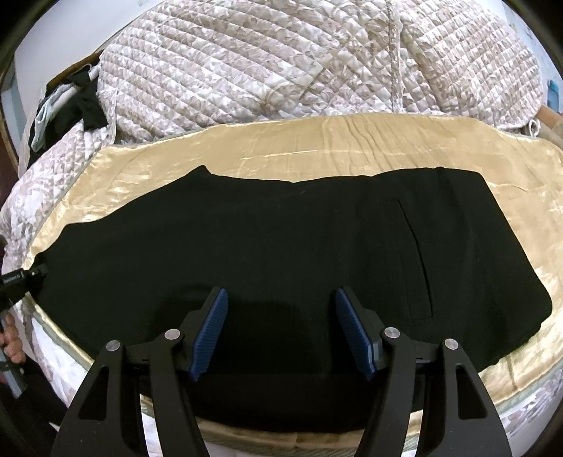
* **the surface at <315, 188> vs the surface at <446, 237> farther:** the surface at <315, 188>
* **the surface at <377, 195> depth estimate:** 15.5 cm
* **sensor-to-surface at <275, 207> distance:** 16.5 cm
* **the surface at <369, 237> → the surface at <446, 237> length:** 5.7 cm
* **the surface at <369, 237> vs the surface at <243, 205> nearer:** the surface at <369, 237>
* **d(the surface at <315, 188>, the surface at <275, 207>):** 3.9 cm
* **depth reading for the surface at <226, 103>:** 40.8 cm
